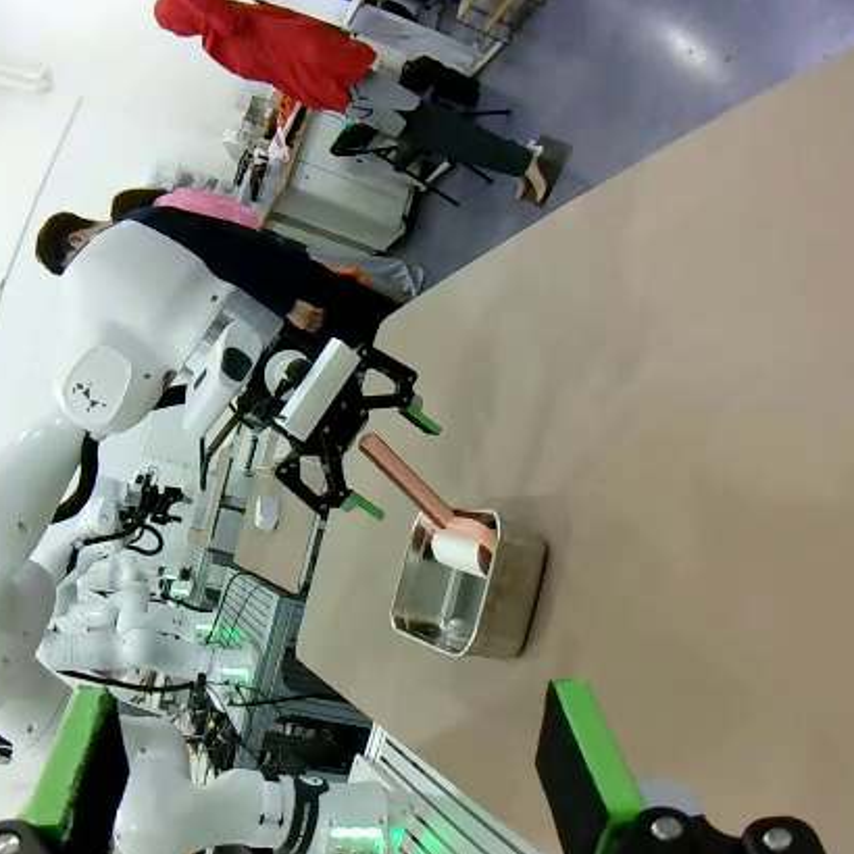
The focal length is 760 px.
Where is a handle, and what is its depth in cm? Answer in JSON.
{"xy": [378, 453], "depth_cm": 64.9}
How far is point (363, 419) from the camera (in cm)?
64.3
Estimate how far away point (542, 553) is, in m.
0.609
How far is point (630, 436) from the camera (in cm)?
55.3
